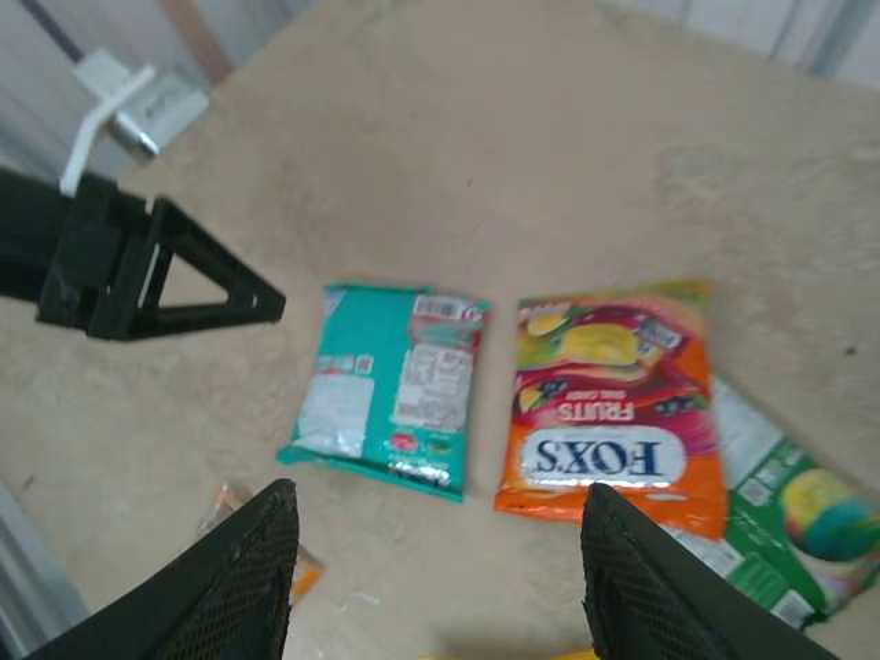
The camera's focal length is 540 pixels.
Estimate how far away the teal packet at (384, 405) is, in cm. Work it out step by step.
Actual size ≈ 14.1 cm
Opposite edges: (370, 474), (410, 289)
Size in the image = √((410 - 370)² + (474 - 289)²) = 189 px
Distance from the camera = focal length · actual size / size in the image = 540 · 14.1 / 189 = 40.3 cm
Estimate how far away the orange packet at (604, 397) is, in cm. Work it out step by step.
Actual size ≈ 12.0 cm
Opposite edges: (516, 388), (709, 409)
Size in the image = √((709 - 516)² + (409 - 388)²) = 194 px
Distance from the camera = focal length · actual size / size in the image = 540 · 12.0 / 194 = 33.4 cm
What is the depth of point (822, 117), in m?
0.448
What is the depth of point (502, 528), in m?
0.358
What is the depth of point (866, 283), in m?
0.384
